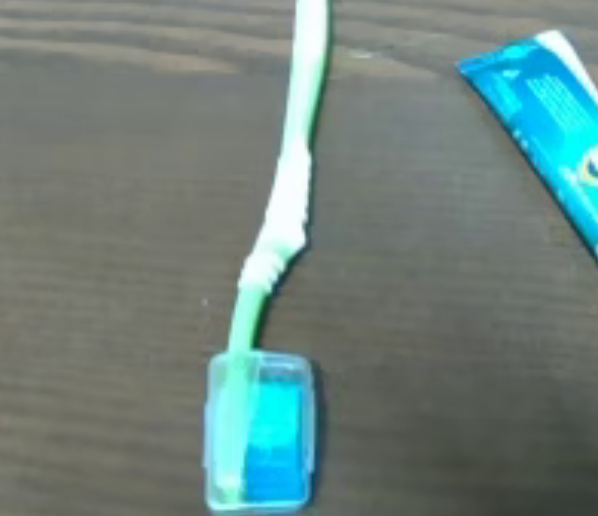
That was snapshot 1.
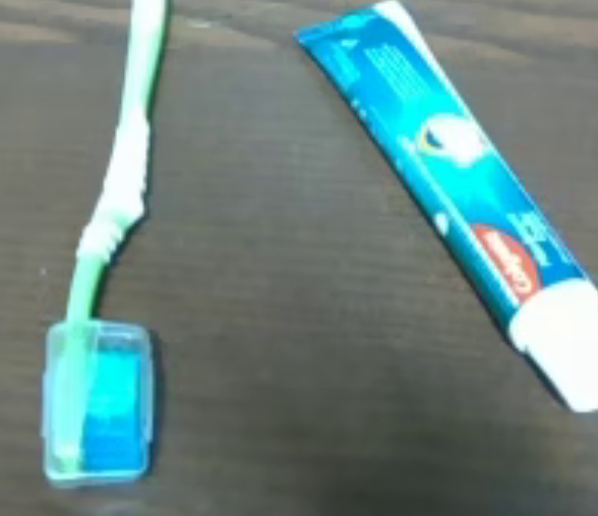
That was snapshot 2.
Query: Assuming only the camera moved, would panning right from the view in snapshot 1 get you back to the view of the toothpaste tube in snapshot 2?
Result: Yes.
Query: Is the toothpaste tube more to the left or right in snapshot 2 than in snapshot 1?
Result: Left.
